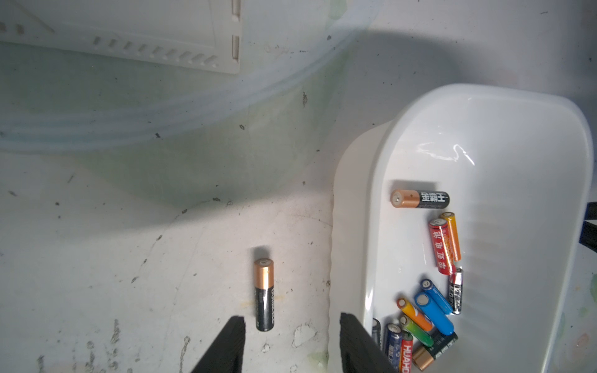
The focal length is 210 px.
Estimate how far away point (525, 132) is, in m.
0.140
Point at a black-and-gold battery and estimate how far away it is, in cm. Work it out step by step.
Location: (265, 296)
Edge pixels: (263, 258), (265, 331)
Size in pixels = sqrt((265 - 263)**2 + (331 - 258)**2) = 73 px
Physical size ~ 5.1 cm
Distance from the camera = focal length * physical size / size in pixels = 210 * 5.1 / 73 = 14.7 cm
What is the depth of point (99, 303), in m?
0.135
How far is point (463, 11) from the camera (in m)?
0.164
